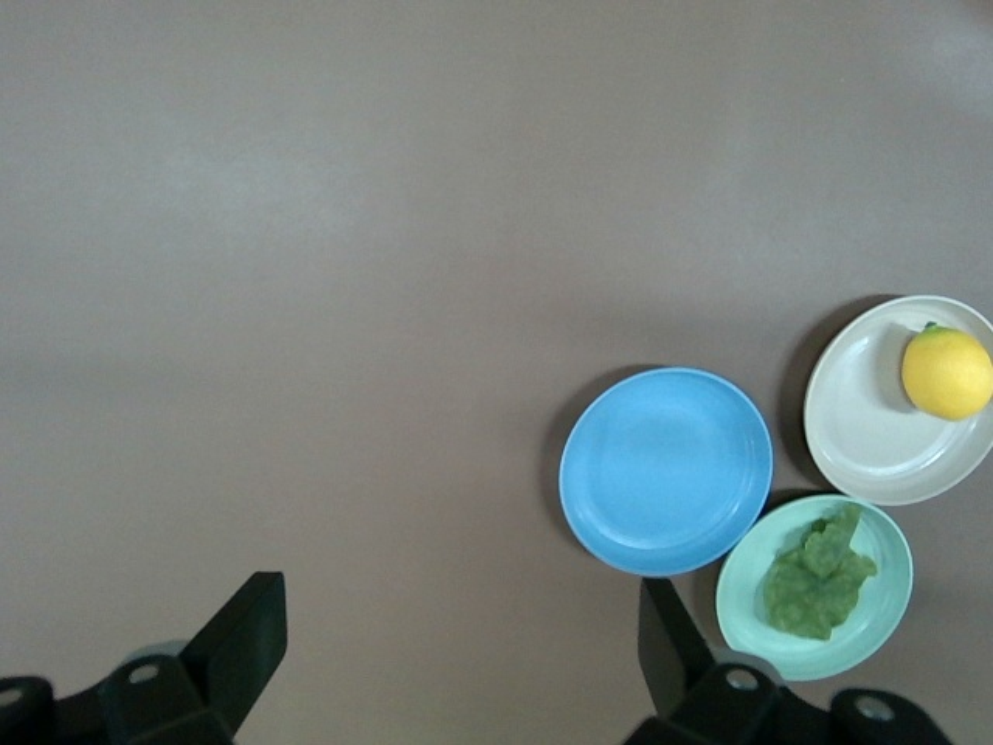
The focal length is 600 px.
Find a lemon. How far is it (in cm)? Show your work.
Pixel: (947, 373)
Opposite edges: (938, 416), (959, 332)
Size in pixels = sqrt((959 - 938)^2 + (416 - 332)^2) = 87 px
Physical size ≈ 7.4 cm
Distance from the camera = focal length * physical size / size in pixels = 600 * 7.4 / 87 = 51.0 cm
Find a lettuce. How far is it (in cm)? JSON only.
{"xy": [815, 570], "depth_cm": 57.2}
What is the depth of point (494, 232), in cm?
51.5
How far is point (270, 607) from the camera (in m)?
0.141
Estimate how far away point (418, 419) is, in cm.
54.4
